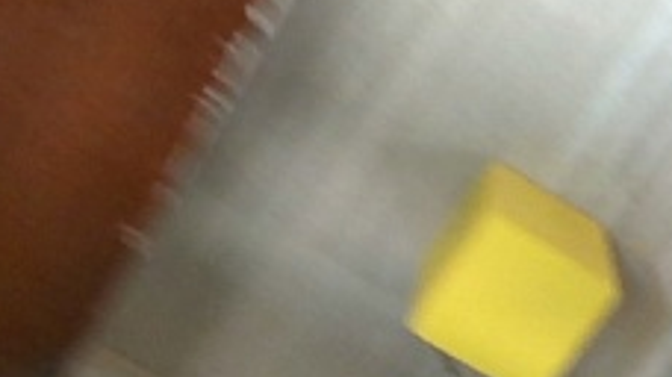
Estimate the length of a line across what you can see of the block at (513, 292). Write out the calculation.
Real span ≈ 6.3 cm
Endpoints: (469, 364), (569, 204)
Apparent span = √((569 - 469)² + (364 - 204)²) = 189 px
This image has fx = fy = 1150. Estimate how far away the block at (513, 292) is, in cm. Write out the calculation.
Distance from the camera = focal length × real span / apparent span = 1150 × 6.3 / 189 = 38.3 cm
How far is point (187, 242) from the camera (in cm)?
41.1
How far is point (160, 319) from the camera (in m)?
0.421
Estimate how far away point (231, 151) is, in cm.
40.1
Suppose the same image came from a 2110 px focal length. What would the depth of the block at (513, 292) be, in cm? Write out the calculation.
Distance from the camera = focal length × real span / apparent span = 2110 × 6.3 / 189 = 70.3 cm
